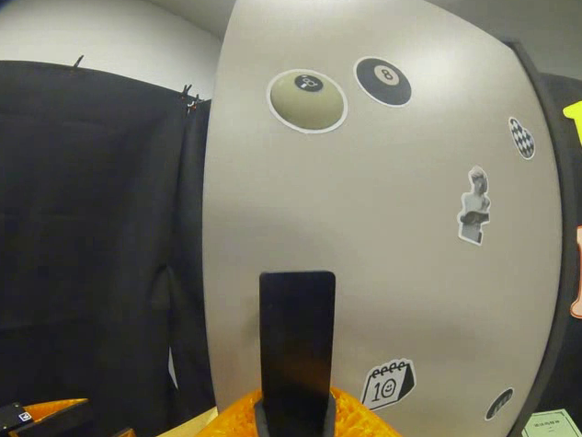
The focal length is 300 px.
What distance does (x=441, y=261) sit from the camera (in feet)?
0.550

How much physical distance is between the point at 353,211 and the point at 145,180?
67.2 centimetres

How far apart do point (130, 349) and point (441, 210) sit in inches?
29.03

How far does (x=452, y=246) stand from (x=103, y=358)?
0.738 metres

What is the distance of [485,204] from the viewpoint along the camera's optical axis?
18.3 cm

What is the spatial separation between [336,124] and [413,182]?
6.1 centimetres

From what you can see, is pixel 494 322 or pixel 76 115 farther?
pixel 76 115

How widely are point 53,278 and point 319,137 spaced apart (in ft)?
2.125

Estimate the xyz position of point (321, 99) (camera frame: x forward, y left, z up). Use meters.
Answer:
(0.169, -0.018, 0.085)

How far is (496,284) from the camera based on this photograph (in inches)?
7.02

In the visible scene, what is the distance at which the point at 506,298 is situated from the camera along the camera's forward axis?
17.9cm

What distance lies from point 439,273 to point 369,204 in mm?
70

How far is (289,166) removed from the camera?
0.156 m

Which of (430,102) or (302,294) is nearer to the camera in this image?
(302,294)

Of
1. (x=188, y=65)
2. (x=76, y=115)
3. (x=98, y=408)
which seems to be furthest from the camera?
(x=188, y=65)

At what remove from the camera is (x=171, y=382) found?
2.058 feet

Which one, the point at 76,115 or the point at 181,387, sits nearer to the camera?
the point at 76,115

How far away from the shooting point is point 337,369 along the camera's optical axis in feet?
0.479

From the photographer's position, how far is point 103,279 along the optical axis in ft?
1.910

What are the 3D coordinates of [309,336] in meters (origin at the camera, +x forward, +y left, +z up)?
(0.108, -0.007, -0.053)

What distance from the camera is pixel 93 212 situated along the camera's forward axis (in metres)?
0.585

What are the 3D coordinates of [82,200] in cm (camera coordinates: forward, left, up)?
(56.1, 48.8, 7.3)

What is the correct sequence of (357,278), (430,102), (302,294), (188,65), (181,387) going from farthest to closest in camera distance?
1. (188,65)
2. (181,387)
3. (430,102)
4. (357,278)
5. (302,294)
